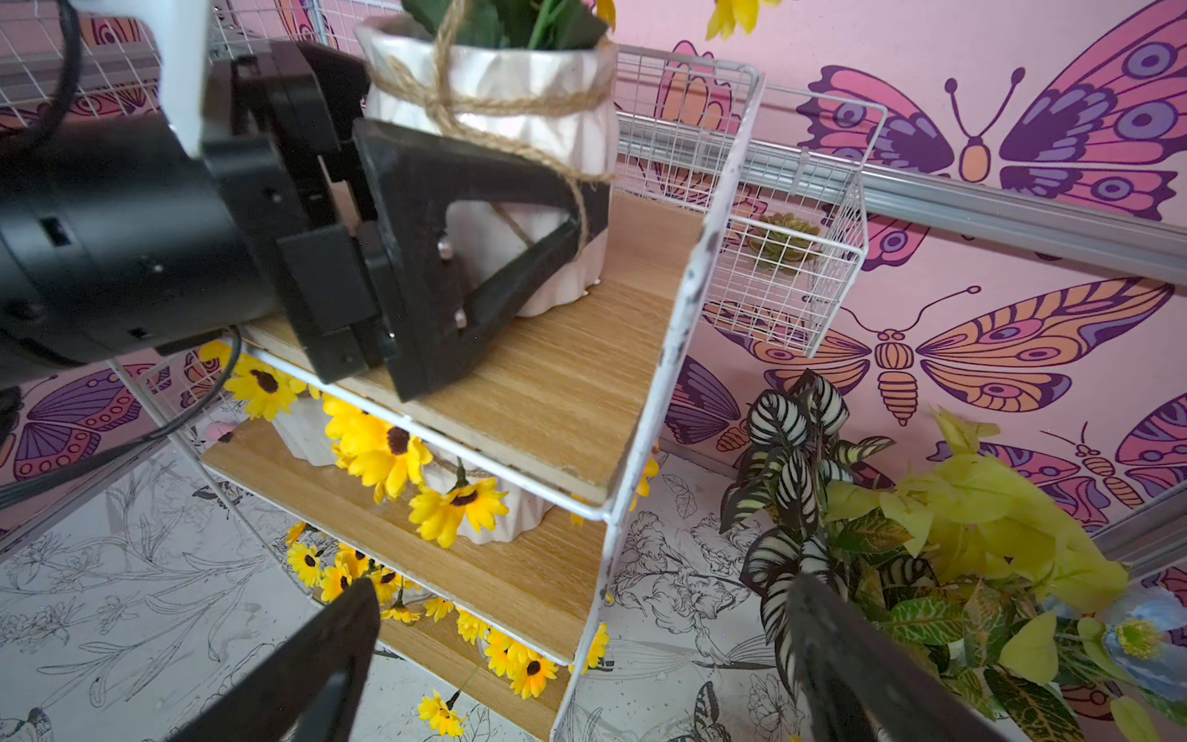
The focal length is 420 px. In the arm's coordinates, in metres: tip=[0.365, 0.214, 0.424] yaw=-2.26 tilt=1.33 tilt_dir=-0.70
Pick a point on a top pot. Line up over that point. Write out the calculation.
Top pot: at (514, 69)
Going straight down, the gripper lands: below the image
Gap right in the image ≈ -0.023 m
Gap up in the image ≈ 0.088 m
Image right, in the arm's axes = (cos(yaw), sin(yaw)) = (cos(-2.26), sin(-2.26)) = (-0.636, -0.772)
Image up, in the arm's axes = (-sin(yaw), cos(yaw)) = (0.772, -0.636)
Move = gap right × image right + gap up × image up = -0.023 × (-0.636, -0.772) + 0.088 × (0.772, -0.636) = (0.083, -0.038) m
Goal = tip + move = (0.365, 0.214) + (0.083, -0.038) = (0.448, 0.176) m
Distance to move = √(0.083² + (-0.038)²) = 0.091 m
Lined up before the move (within 0.02 m)? 0.091 ≥ 0.02, so no
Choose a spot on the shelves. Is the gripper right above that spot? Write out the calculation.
Shelves: at (579, 360)
Going straight down, the gripper lands: below the image
Gap right in the image ≈ -0.002 m
Gap up in the image ≈ 0.075 m
Image right, in the arm's axes = (cos(yaw), sin(yaw)) = (cos(-2.26), sin(-2.26)) = (-0.636, -0.772)
Image up, in the arm's axes = (-sin(yaw), cos(yaw)) = (0.772, -0.636)
Move = gap right × image right + gap up × image up = -0.002 × (-0.636, -0.772) + 0.075 × (0.772, -0.636) = (0.059, -0.046) m
Goal = tip + move = (0.365, 0.214) + (0.059, -0.046) = (0.424, 0.168) m
Distance to move = √(0.059² + (-0.046)²) = 0.075 m
Lined up (within 0.02 m)? 0.075 ≥ 0.02, so no
